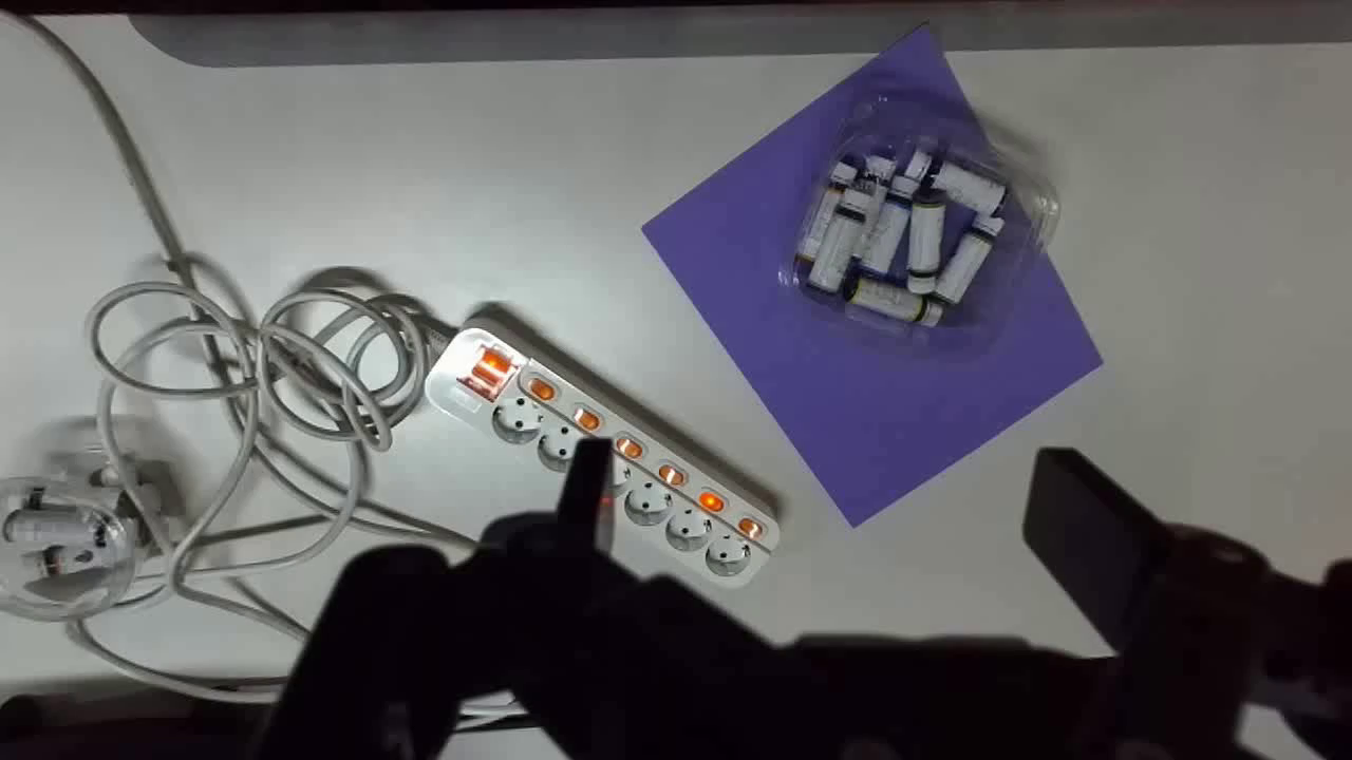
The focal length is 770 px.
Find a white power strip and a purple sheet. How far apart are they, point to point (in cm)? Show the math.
White power strip: at (500, 386), depth ≈ 59.0 cm
Purple sheet: at (884, 413), depth ≈ 66.5 cm
Gap across the image ≈ 31.3 cm
Depth gap = 66.5 - 59.0 = 7.5 cm
Total distance = sqrt(gap across the image^2 + depth gap^2) = sqrt(31.3^2 + 7.5^2) = 32.2 cm
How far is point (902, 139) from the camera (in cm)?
57.8
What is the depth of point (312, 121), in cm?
54.9
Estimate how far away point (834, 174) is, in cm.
57.0
